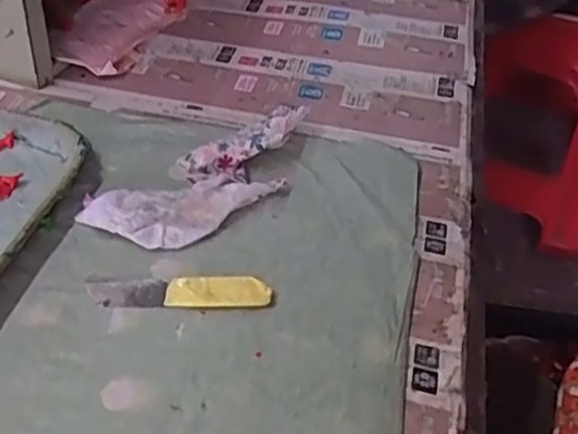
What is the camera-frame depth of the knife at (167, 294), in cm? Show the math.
Opposite edges: (89, 294), (272, 291)
Real size across the view ≈ 10.5 cm
Apparent size = √((272 - 89)² + (294 - 291)²) = 183 px
Focal length ≈ 690 px
Distance = focal length × real size / apparent size = 690 × 10.5 / 183 = 39.6 cm
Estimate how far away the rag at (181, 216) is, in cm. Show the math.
Opposite edges: (76, 215), (286, 185)
Real size across the view ≈ 13.5 cm
Apparent size = √((286 - 76)² + (215 - 185)²) = 212 px
Distance = focal length × real size / apparent size = 690 × 13.5 / 212 = 43.9 cm
